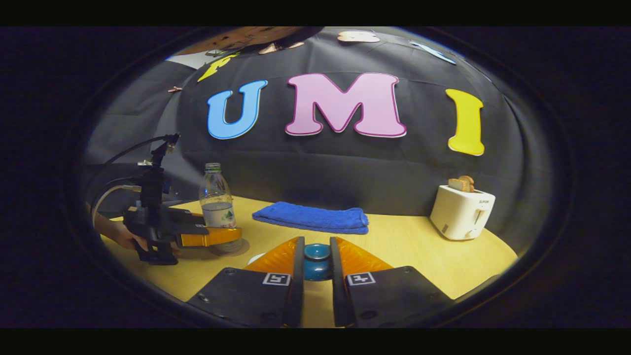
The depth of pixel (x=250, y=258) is 10 inches.
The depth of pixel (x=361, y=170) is 18 inches.
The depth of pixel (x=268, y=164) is 21 inches.
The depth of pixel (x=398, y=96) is 12 inches.
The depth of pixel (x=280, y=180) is 22 inches.
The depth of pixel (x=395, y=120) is 14 inches.
